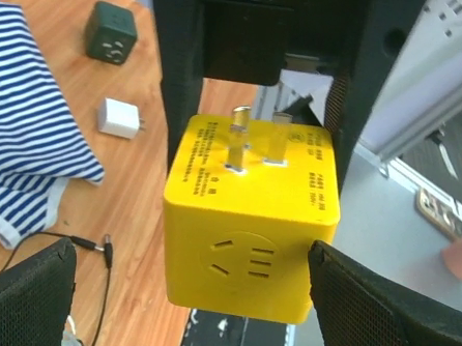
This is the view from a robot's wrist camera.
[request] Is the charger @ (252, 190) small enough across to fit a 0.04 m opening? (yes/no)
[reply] No.
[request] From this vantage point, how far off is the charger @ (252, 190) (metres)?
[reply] The camera sees the charger @ (252, 190) at a depth of 0.153 m.
